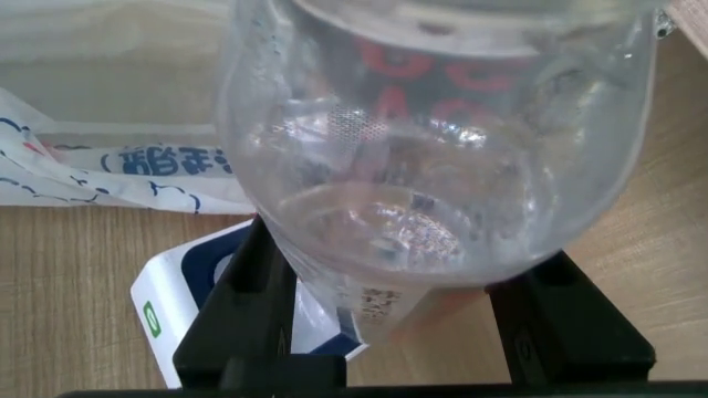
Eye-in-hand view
Prompt: Need depth of the surface at (x=193, y=250) from the camera. Measure in centimeters. A rough figure will do.
Response: 18 centimeters.

Prompt: distance the surface at (x=637, y=312) and the surface at (x=188, y=94)
Measure in centimeters. A rough figure will do.
Response: 45 centimeters.

Prompt: If you stretched a string from the surface at (x=107, y=55) straight to the surface at (x=193, y=250), how long would it be? Measure in centimeters. A rough figure will do.
Response: 17 centimeters.

Prompt: If I'm looking through this camera, how far away is the surface at (x=27, y=248)? Measure in centimeters. A rough figure will do.
Response: 19 centimeters.

